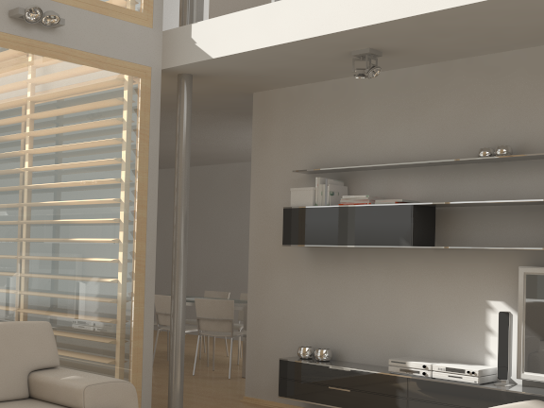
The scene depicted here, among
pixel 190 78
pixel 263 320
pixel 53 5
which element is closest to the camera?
pixel 53 5

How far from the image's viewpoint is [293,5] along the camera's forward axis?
5.68 meters

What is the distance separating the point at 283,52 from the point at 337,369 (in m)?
2.35

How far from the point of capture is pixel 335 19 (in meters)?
5.43

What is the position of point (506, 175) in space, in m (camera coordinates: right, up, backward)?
(1.58, 0.19, -5.76)

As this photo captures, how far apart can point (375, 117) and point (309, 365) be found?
197 cm

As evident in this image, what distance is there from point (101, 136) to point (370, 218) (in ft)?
6.74

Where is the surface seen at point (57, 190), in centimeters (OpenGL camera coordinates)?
(-151, 10, -582)

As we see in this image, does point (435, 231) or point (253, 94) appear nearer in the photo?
point (435, 231)

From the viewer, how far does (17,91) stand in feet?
18.4

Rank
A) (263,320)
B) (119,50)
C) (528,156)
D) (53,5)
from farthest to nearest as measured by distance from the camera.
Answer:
(263,320), (119,50), (53,5), (528,156)

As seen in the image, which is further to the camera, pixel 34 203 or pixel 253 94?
pixel 253 94

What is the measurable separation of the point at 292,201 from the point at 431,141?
1.18 metres

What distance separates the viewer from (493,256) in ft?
19.0

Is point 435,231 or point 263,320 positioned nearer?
point 435,231

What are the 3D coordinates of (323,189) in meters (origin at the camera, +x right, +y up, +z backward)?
(0.39, 0.11, -6.49)

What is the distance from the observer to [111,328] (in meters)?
6.13

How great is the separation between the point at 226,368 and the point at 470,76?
4707 millimetres

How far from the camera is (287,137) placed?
7.10 meters

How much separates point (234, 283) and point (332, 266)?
615 cm

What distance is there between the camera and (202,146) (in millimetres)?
11077

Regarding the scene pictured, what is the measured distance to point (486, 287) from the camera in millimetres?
5793

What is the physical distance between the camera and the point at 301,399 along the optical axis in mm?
6422
